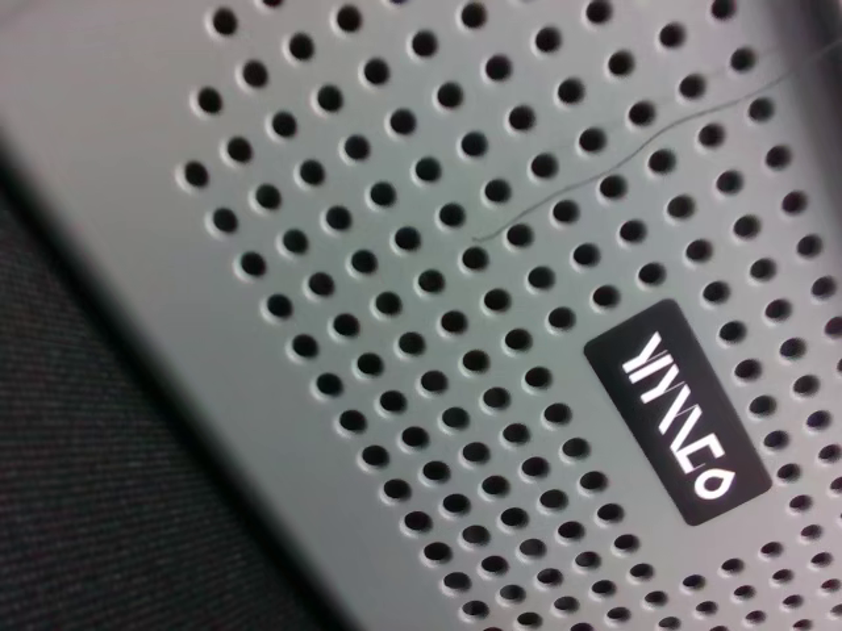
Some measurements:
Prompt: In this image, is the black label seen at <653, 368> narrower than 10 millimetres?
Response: no

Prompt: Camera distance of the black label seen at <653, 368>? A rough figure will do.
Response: Depth: 7 inches.

